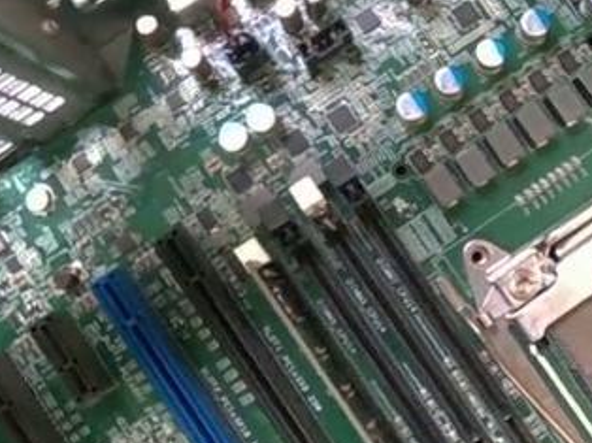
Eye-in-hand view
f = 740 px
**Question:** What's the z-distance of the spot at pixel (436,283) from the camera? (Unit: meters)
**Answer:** It's roughly 0.207 meters from the lens.

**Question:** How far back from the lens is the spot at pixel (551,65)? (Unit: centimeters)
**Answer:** 20.6 centimeters from the camera.

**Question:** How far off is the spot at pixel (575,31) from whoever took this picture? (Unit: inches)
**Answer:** It's roughly 8.1 inches from the lens.

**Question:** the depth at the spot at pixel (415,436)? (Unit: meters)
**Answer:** Estimated at 0.202 meters.

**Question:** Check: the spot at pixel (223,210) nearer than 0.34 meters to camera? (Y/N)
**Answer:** Y

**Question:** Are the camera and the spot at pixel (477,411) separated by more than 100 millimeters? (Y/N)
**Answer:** Y

